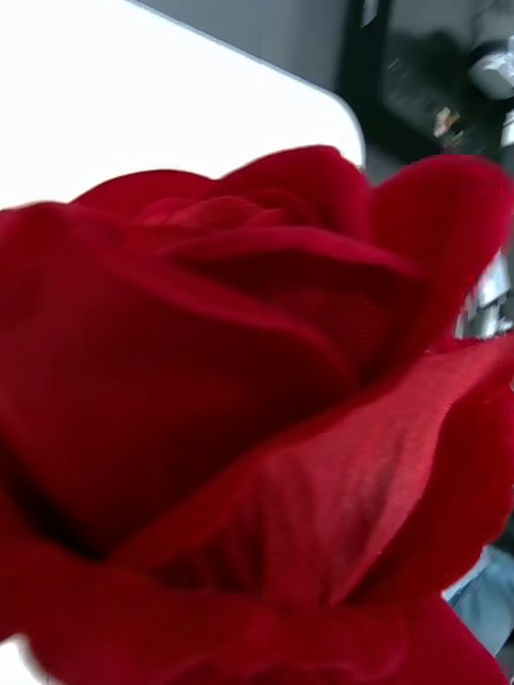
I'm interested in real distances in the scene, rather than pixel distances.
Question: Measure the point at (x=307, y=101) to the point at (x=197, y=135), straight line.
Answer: Approximately 13cm.

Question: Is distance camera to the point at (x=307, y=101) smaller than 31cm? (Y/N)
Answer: N

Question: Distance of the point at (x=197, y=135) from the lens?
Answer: Maybe 36cm.

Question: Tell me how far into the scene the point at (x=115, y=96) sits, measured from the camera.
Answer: 32cm.

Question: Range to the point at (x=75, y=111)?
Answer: 31cm, roughly.

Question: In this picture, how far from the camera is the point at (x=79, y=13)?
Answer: It's about 31cm away.

